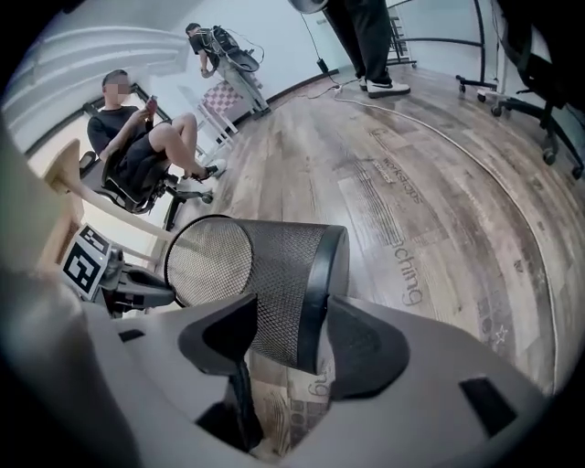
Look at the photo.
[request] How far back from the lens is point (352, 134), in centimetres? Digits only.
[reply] 49.0
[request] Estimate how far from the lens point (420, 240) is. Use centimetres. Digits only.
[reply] 22.7
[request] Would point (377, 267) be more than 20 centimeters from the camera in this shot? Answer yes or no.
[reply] Yes
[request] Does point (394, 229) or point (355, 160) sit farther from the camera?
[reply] point (355, 160)
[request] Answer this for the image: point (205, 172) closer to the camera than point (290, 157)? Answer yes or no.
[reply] No
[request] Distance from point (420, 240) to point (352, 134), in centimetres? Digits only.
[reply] 50.1
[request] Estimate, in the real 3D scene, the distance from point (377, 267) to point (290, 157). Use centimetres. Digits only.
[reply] 57.6
